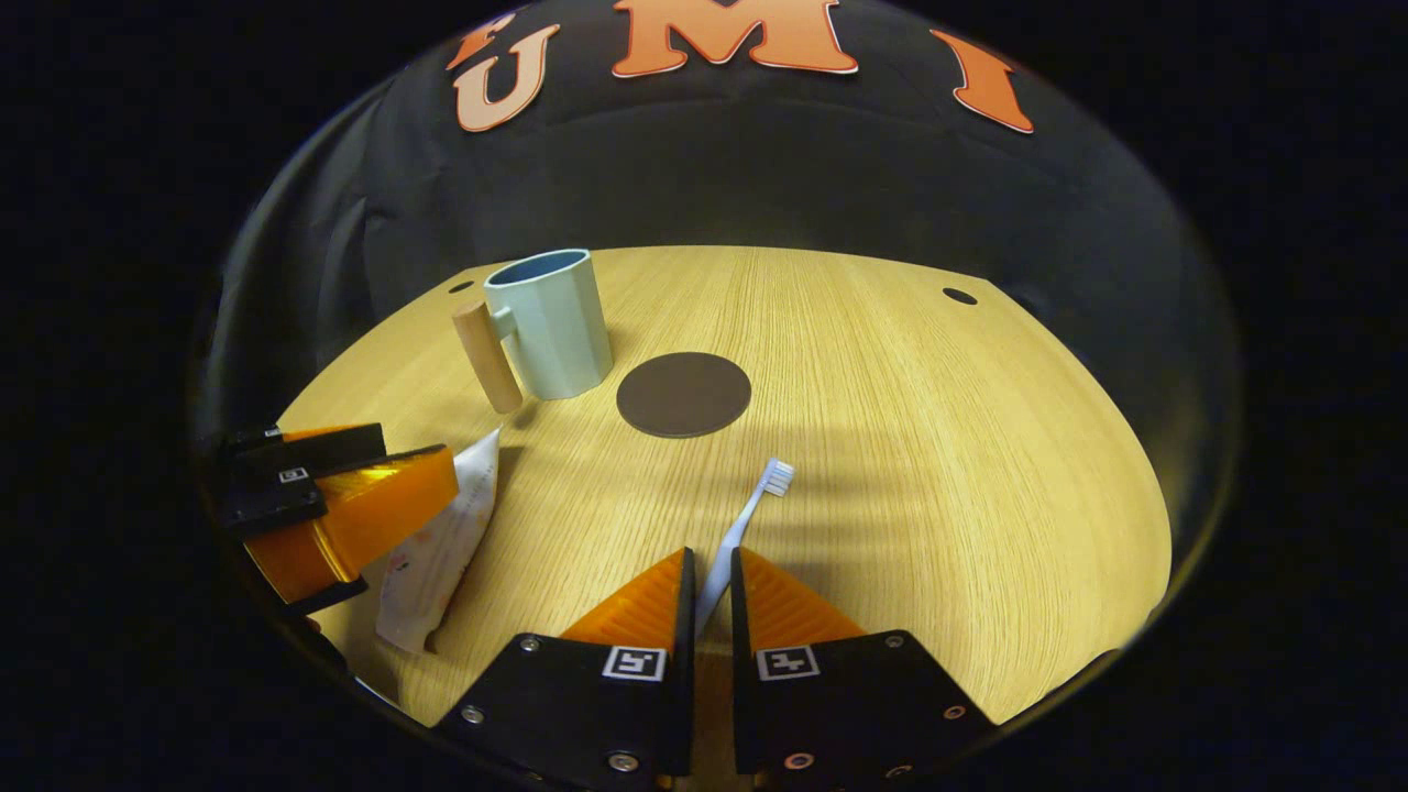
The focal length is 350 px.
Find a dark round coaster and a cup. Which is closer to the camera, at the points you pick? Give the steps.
Dark round coaster: pixel (686, 392), depth ≈ 23.4 cm
Cup: pixel (535, 315), depth ≈ 18.7 cm
Comparison: 18.7 < 23.4
Answer: cup
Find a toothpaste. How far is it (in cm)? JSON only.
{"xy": [457, 537], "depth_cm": 13.2}
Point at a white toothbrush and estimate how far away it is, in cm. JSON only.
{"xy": [774, 482], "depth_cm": 17.4}
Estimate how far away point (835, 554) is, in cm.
14.2
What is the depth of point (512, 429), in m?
0.22
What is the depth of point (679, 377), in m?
0.25
